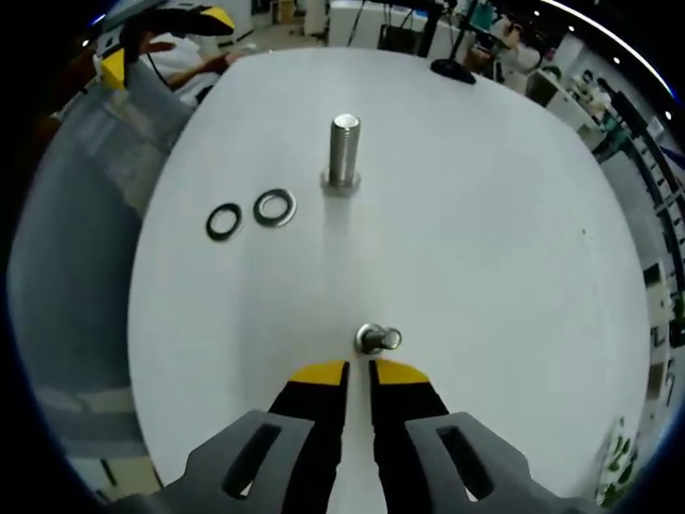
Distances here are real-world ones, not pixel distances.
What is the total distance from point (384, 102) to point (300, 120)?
0.12 meters

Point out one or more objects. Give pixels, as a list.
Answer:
- small bolt (378, 339)

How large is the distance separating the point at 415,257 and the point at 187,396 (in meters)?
0.21

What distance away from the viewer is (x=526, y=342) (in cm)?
15.1

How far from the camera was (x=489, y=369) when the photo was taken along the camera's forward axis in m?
0.14

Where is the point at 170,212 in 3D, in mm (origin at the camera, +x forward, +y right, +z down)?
(164, -173, -47)

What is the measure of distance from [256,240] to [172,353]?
11.5 cm

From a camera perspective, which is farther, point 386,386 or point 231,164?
point 231,164

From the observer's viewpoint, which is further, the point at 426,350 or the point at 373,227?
the point at 373,227

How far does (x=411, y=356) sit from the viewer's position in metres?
0.14

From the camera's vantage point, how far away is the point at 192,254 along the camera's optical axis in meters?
0.15

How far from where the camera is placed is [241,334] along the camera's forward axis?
0.14m

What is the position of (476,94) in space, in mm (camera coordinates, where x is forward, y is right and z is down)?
(307, 251, -332)

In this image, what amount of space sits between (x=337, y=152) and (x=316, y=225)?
57 mm

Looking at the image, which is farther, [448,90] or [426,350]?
[448,90]

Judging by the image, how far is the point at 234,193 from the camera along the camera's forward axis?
17.5 cm

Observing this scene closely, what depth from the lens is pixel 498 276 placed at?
0.17 metres

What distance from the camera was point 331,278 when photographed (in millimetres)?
157
